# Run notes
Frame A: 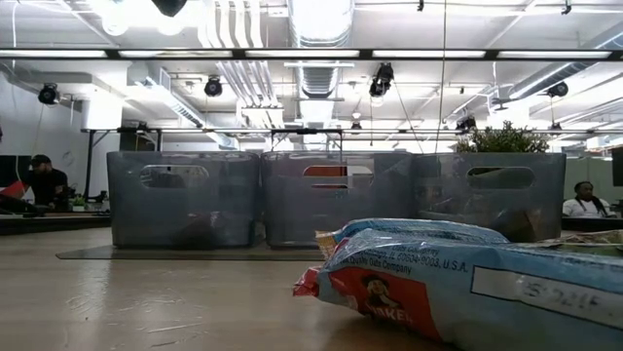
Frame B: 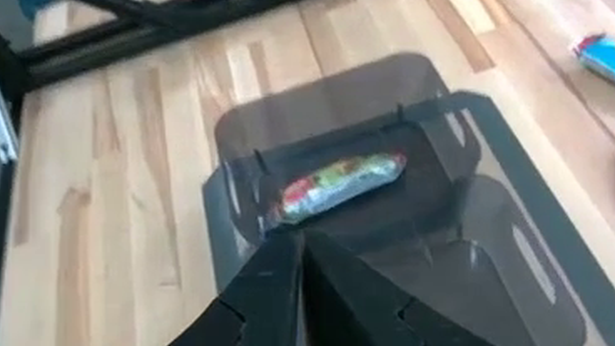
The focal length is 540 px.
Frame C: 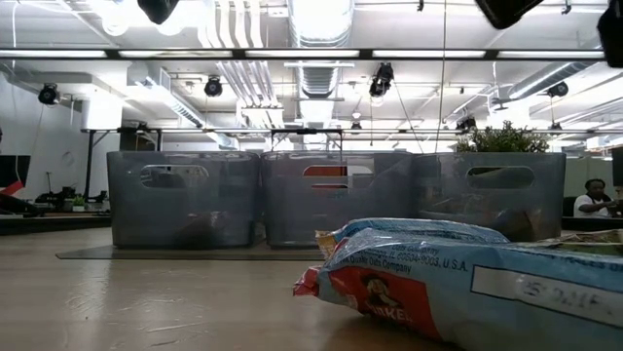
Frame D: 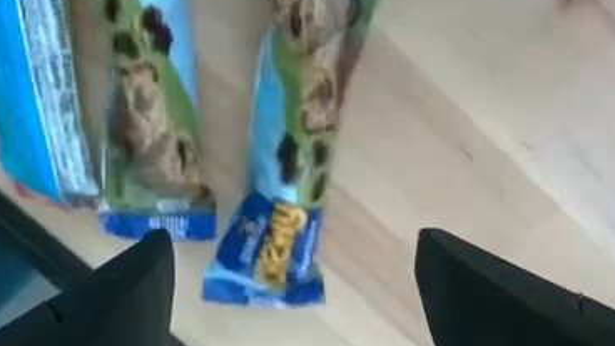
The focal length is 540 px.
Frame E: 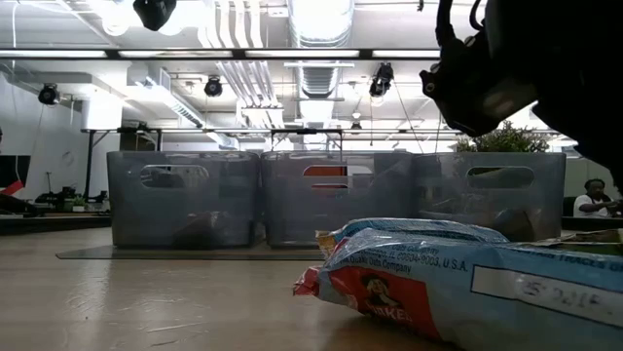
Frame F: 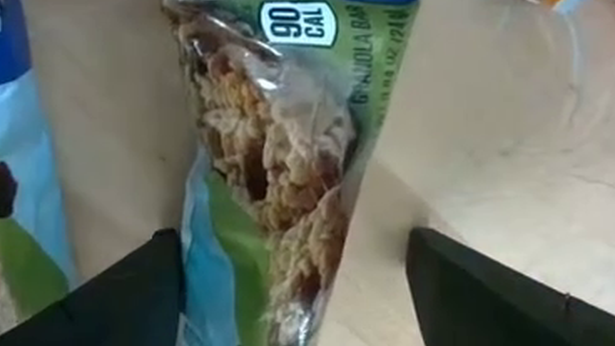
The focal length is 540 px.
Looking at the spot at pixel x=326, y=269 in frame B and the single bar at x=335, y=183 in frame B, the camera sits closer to the spot at pixel x=326, y=269 in frame B.
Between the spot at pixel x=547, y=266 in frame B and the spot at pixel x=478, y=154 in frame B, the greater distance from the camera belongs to the spot at pixel x=478, y=154 in frame B.
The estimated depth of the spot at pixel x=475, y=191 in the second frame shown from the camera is 484 mm.
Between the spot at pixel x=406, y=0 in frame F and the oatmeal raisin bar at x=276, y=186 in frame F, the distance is 34 mm.
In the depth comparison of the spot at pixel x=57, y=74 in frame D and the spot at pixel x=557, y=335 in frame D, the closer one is the spot at pixel x=557, y=335 in frame D.
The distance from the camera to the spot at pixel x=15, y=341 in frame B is 477 mm.
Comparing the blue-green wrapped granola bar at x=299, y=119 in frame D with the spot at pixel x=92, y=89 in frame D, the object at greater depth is the spot at pixel x=92, y=89 in frame D.
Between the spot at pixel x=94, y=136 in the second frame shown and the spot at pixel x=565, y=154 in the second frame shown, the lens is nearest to the spot at pixel x=565, y=154 in the second frame shown.
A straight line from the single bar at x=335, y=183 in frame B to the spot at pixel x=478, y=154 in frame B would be 135 mm long.
